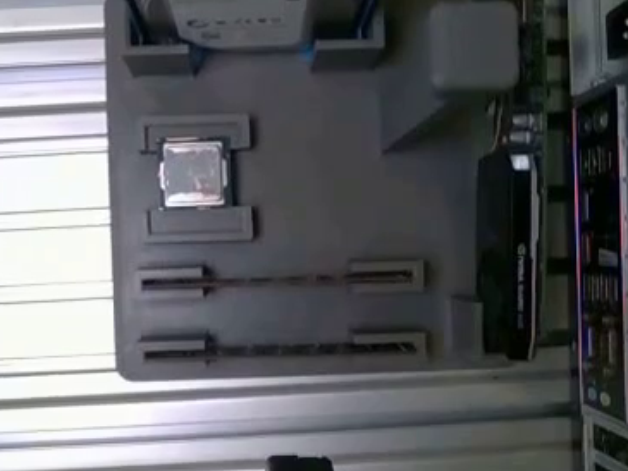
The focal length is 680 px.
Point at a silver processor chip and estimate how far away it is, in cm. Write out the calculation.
Position in the image: (191, 165)
Endpoints: (160, 174), (227, 174)
Size in pixels = 227 - 160 = 67 px
True size: about 3.4 cm
Depth = focal length * true size / size in pixels = 680 * 3.4 / 67 = 34.5 cm
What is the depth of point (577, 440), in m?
0.366
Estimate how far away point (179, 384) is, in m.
0.367
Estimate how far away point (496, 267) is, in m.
0.307
